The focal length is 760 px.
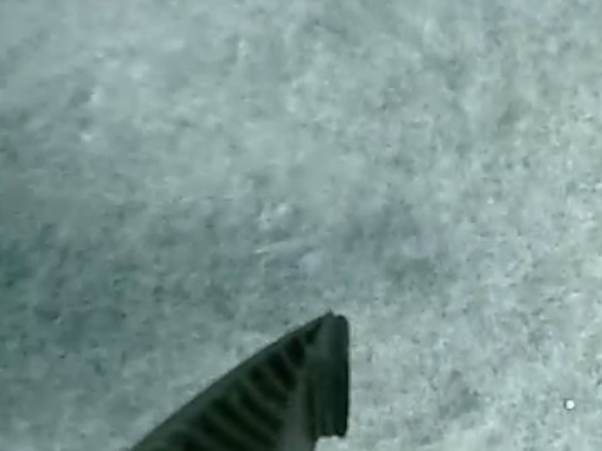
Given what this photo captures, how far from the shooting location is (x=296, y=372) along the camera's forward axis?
4.37 inches

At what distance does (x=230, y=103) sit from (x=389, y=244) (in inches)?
2.08

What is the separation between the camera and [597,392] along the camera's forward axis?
0.181m

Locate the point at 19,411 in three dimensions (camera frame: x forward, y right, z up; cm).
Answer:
(20.1, -6.8, -4.6)

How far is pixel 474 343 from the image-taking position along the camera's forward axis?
0.608 ft

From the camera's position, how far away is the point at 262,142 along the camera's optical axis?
0.192 m

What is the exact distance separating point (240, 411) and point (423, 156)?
0.327ft

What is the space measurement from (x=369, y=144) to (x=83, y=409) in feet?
0.315

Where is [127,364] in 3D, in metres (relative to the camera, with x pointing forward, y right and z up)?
(0.198, -0.042, -0.034)

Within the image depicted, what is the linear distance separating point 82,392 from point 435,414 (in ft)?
0.286

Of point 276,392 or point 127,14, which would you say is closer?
point 276,392

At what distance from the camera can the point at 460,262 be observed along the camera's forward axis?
0.607ft

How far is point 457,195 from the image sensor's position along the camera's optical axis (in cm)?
18.5

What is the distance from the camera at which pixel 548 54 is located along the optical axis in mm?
181

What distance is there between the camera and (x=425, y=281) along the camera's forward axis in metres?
0.187

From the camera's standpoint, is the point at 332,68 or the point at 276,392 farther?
the point at 332,68

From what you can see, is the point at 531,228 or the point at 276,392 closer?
the point at 276,392

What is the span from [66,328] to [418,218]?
9.1 centimetres

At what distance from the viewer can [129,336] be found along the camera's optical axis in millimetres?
197

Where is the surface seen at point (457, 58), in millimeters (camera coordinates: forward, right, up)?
(185, 39, 42)

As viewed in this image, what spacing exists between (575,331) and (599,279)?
0.014m
